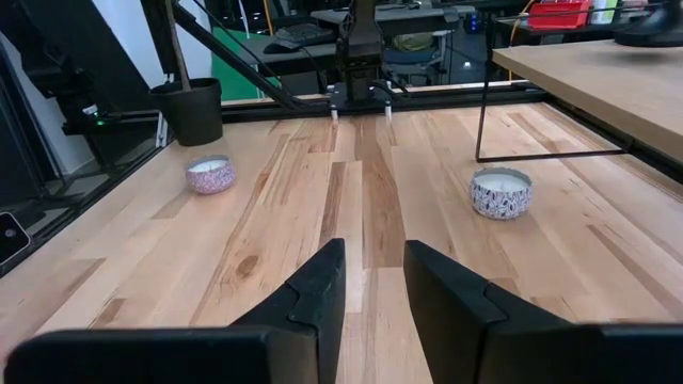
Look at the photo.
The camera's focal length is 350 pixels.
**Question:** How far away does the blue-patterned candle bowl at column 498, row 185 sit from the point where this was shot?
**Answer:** The camera is 366 mm from the blue-patterned candle bowl at column 498, row 185.

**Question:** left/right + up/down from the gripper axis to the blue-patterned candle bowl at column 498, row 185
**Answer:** In the gripper's frame, pointing the fingers straight at the blue-patterned candle bowl at column 498, row 185 calls for a shift of 148 mm right and 65 mm down.

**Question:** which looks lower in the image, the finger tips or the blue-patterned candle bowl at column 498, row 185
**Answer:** In the image, the finger tips appear lower than the blue-patterned candle bowl at column 498, row 185.

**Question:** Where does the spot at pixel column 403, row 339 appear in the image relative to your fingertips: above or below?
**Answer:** In the image, the spot at pixel column 403, row 339 is below the fingertips.

